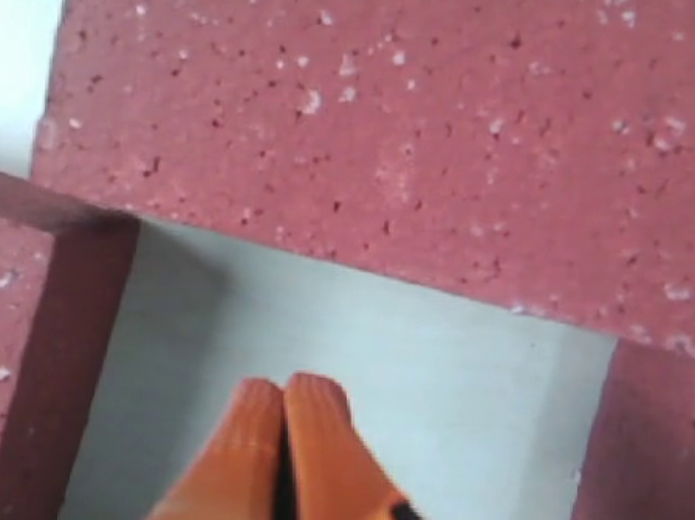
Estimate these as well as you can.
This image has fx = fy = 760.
Prompt: Could you work out the distance between the point at column 576, row 178 and the point at column 595, row 446 in mm? Digits only.
Response: 76

Prompt: I need the actual distance from the point at column 257, row 71 to the point at column 653, row 503, not the on-screen one. Answer in mm. Digits only.
Response: 106

Prompt: Which of the point at column 653, row 503 and the point at column 282, row 356 is at the greater distance from the camera?
Response: point at column 282, row 356

